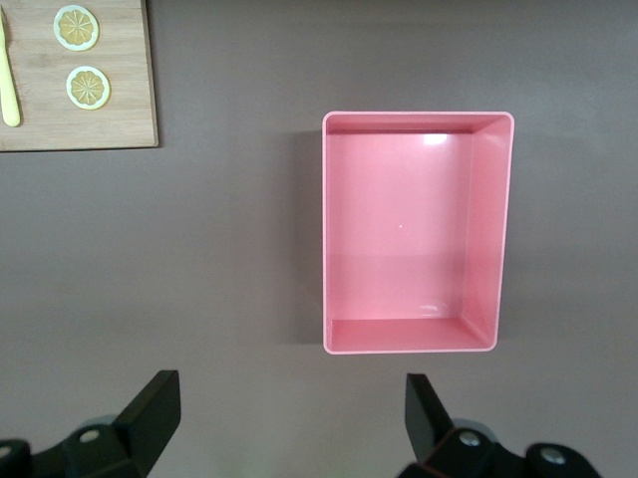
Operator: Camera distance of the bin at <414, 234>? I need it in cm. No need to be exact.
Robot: 60 centimeters.
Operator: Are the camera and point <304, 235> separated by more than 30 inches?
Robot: No
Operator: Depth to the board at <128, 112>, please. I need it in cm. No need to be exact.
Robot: Depth: 55 centimeters.
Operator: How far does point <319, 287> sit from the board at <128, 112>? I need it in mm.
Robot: ~383 millimeters
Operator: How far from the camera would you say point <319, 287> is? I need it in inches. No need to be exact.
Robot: Roughly 24 inches.
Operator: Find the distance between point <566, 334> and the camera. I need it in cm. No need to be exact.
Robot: It's 64 centimeters away.
